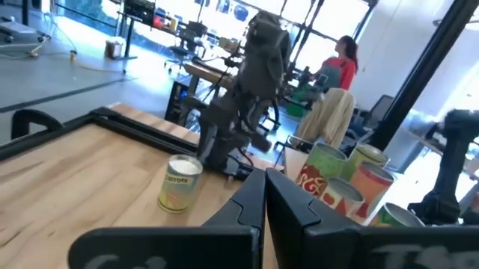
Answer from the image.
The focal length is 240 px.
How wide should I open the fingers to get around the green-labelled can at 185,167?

0.06 m

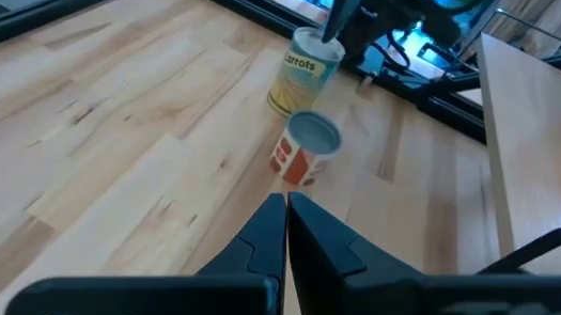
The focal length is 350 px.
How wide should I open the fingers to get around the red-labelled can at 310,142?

0.06 m

